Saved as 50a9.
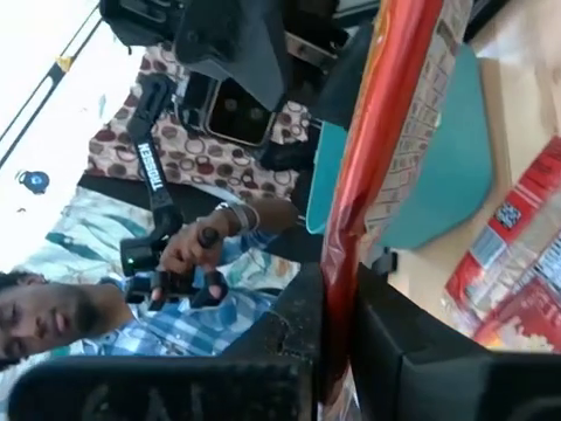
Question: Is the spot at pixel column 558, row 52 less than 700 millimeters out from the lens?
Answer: yep

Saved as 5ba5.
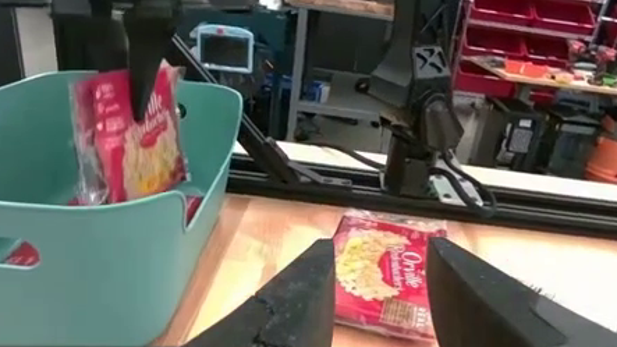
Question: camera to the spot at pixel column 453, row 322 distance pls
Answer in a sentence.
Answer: The spot at pixel column 453, row 322 sits about 84 millimeters away.

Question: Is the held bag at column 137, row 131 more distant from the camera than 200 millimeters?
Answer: yep

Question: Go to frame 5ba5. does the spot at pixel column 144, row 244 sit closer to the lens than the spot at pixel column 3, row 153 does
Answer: yep

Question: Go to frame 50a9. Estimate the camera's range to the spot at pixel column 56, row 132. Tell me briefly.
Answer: 2701 millimeters from the camera.

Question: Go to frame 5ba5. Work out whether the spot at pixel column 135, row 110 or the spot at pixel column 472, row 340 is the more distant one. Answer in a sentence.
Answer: It's the spot at pixel column 135, row 110.

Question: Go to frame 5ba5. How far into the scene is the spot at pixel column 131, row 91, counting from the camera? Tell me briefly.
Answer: Somewhere near 312 millimeters.

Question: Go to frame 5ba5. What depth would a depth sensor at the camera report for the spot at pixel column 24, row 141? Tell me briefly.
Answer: 389 millimeters, roughly.

